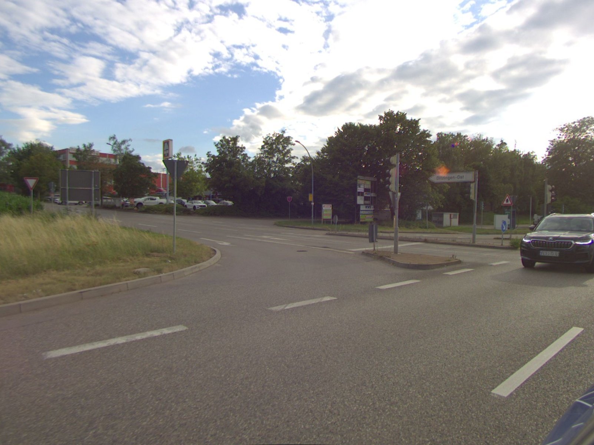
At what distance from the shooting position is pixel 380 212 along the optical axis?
5257 cm

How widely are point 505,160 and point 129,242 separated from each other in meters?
73.0

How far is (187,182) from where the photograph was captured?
6479 cm

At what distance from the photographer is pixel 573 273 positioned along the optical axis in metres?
9.98

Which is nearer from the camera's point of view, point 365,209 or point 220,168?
point 365,209

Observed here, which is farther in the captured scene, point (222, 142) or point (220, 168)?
point (222, 142)

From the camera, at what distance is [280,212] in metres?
56.7

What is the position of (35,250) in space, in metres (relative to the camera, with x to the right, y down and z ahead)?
(-6.50, 0.68, 9.09)

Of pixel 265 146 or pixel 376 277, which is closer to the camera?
pixel 376 277

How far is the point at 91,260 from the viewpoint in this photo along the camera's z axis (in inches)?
379

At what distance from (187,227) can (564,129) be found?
6053 cm

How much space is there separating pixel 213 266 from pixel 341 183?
94.6 ft

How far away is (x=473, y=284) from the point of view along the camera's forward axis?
27.3 ft

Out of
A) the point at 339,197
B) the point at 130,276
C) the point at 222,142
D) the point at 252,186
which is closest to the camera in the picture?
the point at 130,276

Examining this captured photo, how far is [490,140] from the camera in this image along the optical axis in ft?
227

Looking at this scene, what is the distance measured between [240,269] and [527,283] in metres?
7.14

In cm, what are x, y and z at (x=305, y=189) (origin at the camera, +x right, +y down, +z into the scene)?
(96, -378, 4379)

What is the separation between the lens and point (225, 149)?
175ft

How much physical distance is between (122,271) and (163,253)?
311 cm

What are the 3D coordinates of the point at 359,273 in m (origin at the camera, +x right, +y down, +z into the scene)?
(1.68, 1.32, 9.90)

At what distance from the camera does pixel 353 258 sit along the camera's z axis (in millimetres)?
13291

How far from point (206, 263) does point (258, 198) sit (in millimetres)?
42698

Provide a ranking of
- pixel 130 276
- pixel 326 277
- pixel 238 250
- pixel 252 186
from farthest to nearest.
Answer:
pixel 252 186
pixel 238 250
pixel 326 277
pixel 130 276
